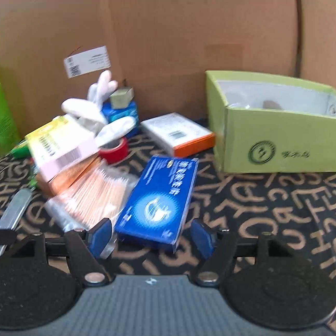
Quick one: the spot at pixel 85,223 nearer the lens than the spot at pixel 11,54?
Yep

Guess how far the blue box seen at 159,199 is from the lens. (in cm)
18.0 cm

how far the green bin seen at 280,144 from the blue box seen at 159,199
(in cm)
15.1 cm

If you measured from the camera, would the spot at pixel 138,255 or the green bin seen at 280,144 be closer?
The spot at pixel 138,255

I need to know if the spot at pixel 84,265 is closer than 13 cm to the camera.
Yep

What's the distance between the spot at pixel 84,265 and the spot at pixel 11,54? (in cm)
41.9 cm

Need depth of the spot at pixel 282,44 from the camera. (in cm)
25.5 cm

